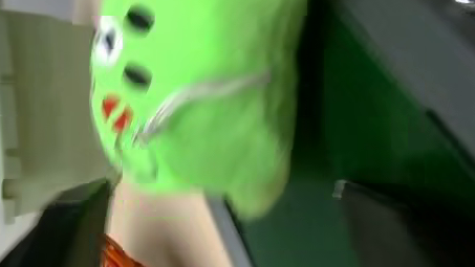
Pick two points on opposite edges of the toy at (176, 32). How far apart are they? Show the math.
True size: about 5.5 cm
Opposite edges: (99, 12), (295, 65)
Size in pixels = sqrt((295 - 99)^2 + (65 - 12)^2) = 203 px
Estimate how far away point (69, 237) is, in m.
0.074
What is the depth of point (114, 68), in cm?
11.1
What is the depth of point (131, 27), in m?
0.105
